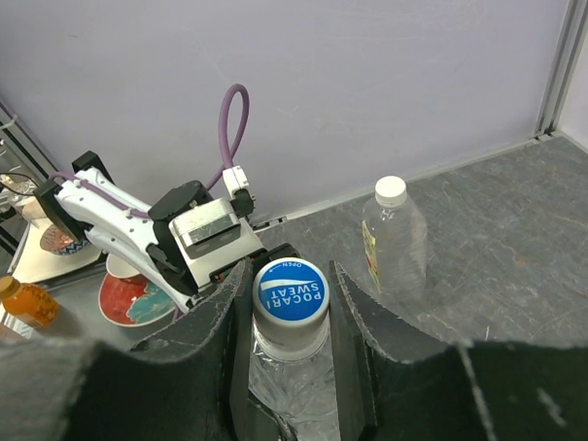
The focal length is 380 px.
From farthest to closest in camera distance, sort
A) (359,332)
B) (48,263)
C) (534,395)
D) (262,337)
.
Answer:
(48,263) > (262,337) > (359,332) > (534,395)

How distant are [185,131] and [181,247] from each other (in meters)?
0.48

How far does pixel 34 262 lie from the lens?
86.4 cm

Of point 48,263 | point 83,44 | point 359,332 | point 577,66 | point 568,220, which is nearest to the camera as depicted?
point 359,332

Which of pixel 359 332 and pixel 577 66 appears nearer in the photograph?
pixel 359 332

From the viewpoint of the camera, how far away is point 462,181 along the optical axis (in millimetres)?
785

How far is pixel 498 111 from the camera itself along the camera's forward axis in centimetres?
82.6

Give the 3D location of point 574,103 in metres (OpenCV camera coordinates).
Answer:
(0.588, -0.245, 0.780)

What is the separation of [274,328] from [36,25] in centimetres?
65.1

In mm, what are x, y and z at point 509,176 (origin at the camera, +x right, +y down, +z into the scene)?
(439, -90, 764)

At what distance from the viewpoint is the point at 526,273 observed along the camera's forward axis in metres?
0.61

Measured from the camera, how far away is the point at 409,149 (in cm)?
85.0

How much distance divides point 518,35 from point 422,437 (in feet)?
2.87

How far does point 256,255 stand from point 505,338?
446 mm

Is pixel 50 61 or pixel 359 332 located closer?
pixel 359 332

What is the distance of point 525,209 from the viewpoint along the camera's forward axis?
2.296 feet

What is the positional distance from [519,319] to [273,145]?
0.53m

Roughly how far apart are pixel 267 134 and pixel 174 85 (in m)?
0.19

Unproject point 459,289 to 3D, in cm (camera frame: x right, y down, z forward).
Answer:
(27.2, 11.4, 62.1)

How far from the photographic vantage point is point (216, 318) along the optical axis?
9.2 cm

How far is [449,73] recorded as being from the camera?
74.0 cm

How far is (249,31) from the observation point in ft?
2.02
